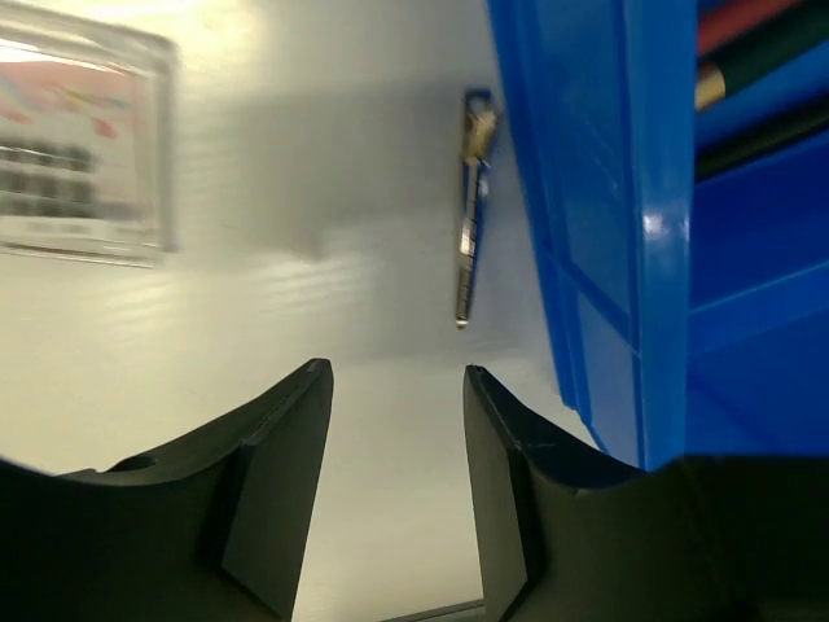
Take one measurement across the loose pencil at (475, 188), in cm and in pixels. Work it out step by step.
Actual size ~ 8.4 cm
Endpoints: (467, 325), (482, 88)
Apparent size = sqrt((482 - 467)**2 + (325 - 88)**2) = 237 px
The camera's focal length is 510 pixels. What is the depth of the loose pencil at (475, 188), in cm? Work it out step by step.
Depth = focal length * actual size / apparent size = 510 * 8.4 / 237 = 18.1 cm
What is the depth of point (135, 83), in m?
0.14
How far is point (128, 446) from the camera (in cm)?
20.2
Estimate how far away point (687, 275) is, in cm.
9.7
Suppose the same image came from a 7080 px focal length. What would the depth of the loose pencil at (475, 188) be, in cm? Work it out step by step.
Depth = focal length * actual size / apparent size = 7080 * 8.4 / 237 = 250.9 cm
